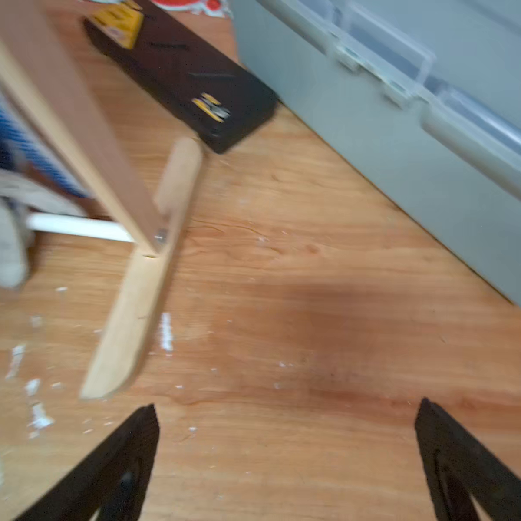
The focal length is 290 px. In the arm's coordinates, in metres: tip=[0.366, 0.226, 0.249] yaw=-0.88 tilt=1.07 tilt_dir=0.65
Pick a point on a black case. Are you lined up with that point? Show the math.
Black case: pixel (173, 64)
Where the gripper would land if lowered vertically: (275, 447)
Error right in the picture ≈ -0.124 m
Error up in the picture ≈ 0.324 m
Picture right, in the arm's axes = (cos(yaw), sin(yaw)) = (cos(-0.88), sin(-0.88)) = (0.637, -0.771)
Picture up, in the arm's axes = (-sin(yaw), cos(yaw)) = (0.771, 0.637)
Move = error right × picture right + error up × picture up = -0.124 × (0.637, -0.771) + 0.324 × (0.771, 0.637) = (0.171, 0.302) m
Target = tip + move = (0.366, 0.226) + (0.171, 0.302) = (0.537, 0.528) m
Length of the move = √(0.171² + 0.302²) = 0.347 m
Lined up (within 0.02 m)? 0.347 ≥ 0.02, so no
